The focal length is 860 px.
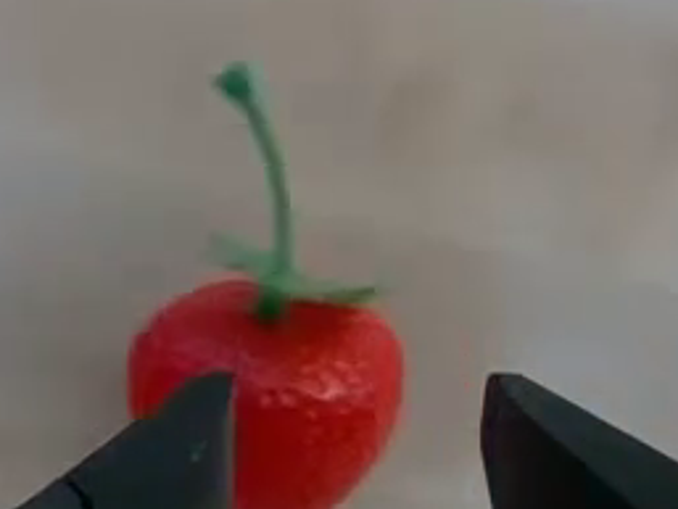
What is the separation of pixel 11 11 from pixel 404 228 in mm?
72

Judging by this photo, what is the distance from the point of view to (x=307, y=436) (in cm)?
12.1

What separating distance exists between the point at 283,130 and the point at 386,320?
3.6 centimetres

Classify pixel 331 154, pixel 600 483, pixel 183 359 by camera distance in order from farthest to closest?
pixel 331 154
pixel 183 359
pixel 600 483

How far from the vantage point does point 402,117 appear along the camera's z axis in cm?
14.4

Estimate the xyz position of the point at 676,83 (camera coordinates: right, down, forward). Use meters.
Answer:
(0.059, -0.030, 0.154)

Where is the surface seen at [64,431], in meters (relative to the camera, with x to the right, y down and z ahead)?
(-0.045, 0.029, 0.137)

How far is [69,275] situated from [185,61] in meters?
0.04

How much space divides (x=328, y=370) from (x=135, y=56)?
58 mm

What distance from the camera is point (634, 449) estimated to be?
84 mm

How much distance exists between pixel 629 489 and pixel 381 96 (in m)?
0.09

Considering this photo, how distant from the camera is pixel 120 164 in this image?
13.6cm

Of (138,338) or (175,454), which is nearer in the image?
(175,454)

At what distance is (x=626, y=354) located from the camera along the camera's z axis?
0.15 metres

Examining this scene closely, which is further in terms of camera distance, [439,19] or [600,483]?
[439,19]

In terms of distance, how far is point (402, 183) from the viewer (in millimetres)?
145

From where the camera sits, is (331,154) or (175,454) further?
(331,154)

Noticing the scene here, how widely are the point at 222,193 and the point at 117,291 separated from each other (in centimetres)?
2.3

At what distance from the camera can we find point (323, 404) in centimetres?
12.1

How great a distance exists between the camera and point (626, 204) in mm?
153

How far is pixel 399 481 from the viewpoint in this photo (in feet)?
0.49

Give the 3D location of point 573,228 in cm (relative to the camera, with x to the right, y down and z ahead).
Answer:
(4.1, -0.5, 15.2)

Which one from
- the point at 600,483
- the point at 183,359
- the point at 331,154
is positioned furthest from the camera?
the point at 331,154
